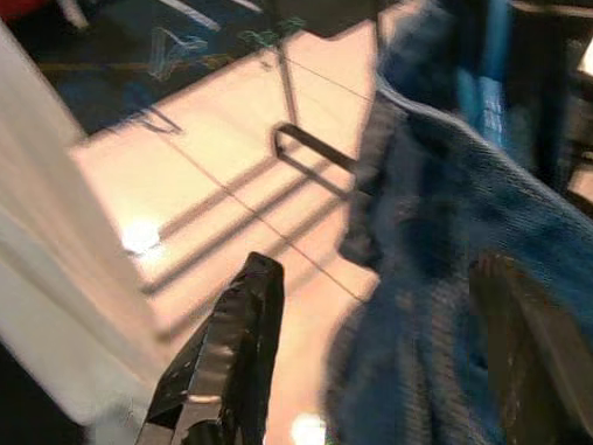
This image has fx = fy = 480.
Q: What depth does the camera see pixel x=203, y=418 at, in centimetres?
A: 6.4 centimetres
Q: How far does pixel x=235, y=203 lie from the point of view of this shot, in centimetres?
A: 112.3 centimetres
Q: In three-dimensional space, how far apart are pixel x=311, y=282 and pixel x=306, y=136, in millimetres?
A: 335 millimetres
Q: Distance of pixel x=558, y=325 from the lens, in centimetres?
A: 7.6 centimetres
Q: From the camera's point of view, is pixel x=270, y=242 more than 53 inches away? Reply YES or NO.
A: NO
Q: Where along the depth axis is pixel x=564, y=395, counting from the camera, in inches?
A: 2.5 inches
